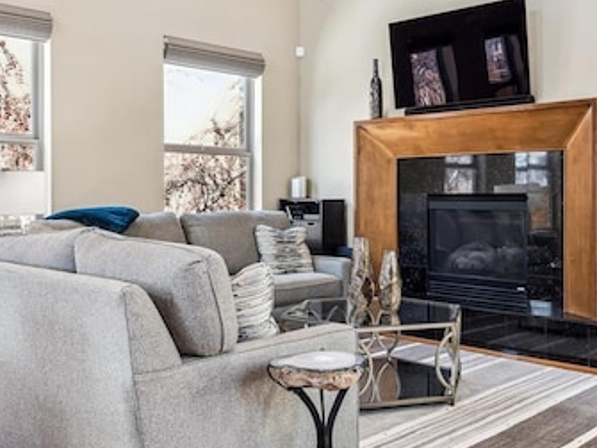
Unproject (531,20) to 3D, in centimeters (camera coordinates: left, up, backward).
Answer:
(-171, 148, -483)

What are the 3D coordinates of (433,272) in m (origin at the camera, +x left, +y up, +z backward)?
(-1.09, -0.39, -5.41)

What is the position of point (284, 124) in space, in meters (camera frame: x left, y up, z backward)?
(0.13, 0.96, -6.58)

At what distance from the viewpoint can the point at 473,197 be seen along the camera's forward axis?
5.10 metres

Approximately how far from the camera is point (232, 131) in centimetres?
634

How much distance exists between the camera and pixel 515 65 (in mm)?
4774

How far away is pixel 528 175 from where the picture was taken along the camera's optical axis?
4.71 meters

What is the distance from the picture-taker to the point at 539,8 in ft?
15.7

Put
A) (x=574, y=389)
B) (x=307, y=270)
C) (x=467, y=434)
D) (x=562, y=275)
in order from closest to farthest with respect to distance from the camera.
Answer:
(x=467, y=434), (x=574, y=389), (x=562, y=275), (x=307, y=270)

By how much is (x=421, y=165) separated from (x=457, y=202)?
0.44m

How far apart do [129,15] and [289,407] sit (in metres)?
4.03

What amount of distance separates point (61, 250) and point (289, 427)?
1091mm

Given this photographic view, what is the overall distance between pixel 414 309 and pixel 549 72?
215 cm

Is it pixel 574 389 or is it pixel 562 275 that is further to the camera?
pixel 562 275

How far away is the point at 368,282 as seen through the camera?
150 inches

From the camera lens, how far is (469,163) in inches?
200

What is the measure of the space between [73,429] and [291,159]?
4.54 m

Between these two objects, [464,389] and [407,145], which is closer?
[464,389]

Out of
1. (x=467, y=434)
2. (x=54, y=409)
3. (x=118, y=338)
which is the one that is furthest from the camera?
(x=467, y=434)

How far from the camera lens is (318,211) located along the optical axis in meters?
5.99

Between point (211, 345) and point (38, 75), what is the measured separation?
12.0ft

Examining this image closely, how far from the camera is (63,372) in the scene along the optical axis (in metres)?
2.34

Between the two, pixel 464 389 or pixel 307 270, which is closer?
pixel 464 389
